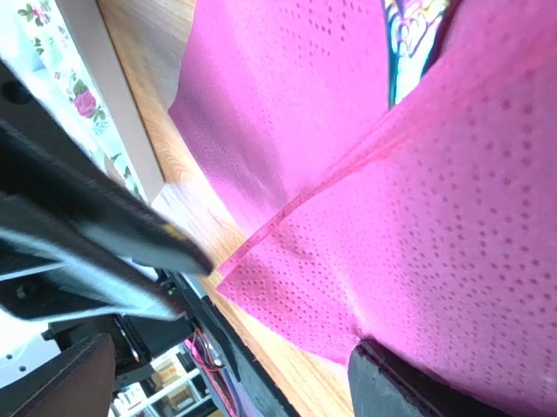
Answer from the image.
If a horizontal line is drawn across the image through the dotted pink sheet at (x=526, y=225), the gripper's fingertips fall below it.
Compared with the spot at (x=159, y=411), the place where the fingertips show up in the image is higher.
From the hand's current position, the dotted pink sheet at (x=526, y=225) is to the right.
